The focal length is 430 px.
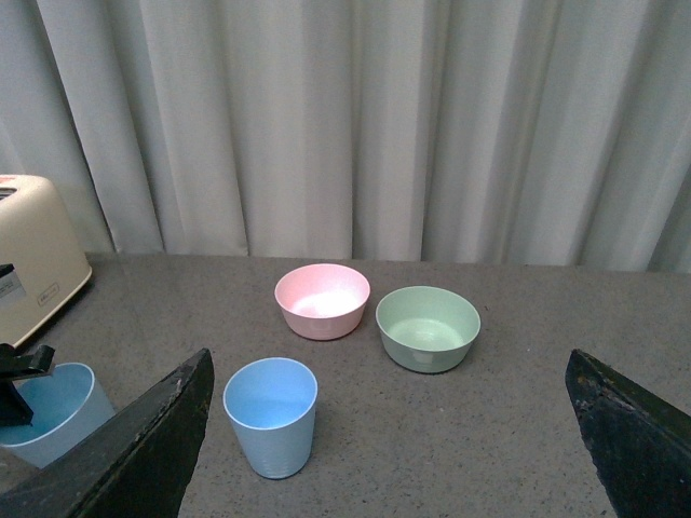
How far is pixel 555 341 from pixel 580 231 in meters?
0.23

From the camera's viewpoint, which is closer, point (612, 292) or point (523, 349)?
point (523, 349)

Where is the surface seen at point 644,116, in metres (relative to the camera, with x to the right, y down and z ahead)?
(0.413, -0.206, 0.590)

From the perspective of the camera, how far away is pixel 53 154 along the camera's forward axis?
619 mm

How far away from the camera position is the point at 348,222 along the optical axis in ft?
2.23

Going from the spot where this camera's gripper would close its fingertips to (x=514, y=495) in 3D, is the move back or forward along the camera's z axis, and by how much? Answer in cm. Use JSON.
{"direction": "forward", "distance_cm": 25.6}

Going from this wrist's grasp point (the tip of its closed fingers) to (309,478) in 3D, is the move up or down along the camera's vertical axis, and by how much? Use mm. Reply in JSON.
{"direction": "down", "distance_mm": 163}

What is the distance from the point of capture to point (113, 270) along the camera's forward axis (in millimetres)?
675

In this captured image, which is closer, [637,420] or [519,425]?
[637,420]

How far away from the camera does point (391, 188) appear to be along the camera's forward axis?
0.64m

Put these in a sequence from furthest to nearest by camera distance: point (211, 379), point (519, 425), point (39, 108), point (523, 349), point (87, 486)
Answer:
point (39, 108) > point (523, 349) > point (519, 425) > point (211, 379) > point (87, 486)

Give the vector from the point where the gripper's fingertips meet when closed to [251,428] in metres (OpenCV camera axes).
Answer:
(-0.079, 0.101, 0.221)

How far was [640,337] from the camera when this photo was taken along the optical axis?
532 mm

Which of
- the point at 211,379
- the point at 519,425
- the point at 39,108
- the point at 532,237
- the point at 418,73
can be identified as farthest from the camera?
the point at 532,237

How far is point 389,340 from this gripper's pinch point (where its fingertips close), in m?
0.38

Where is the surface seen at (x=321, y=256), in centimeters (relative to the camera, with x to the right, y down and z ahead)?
(-4.0, -1.3, 70.3)

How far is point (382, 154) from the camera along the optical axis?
0.62 meters

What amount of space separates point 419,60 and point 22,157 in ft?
1.88

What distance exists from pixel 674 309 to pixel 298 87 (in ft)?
1.94

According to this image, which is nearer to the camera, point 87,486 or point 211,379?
point 87,486

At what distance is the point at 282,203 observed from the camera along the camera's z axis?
662 mm

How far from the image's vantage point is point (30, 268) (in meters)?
0.52

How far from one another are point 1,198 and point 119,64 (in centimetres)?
22.7

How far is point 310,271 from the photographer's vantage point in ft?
1.94

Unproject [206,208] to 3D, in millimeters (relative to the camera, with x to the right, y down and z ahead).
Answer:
(-214, -85, 661)

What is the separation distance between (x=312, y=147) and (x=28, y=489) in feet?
1.87

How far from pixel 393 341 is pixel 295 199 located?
29.1 cm
